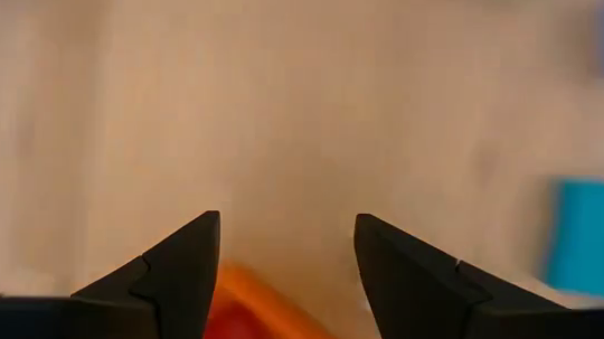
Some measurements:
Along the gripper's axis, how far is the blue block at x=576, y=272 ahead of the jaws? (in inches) 2.9
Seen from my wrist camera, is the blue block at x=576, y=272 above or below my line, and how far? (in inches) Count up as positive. -2.8
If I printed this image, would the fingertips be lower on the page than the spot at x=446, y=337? no
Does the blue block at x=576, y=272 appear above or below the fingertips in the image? below
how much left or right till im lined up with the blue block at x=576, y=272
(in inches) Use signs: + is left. -6.8
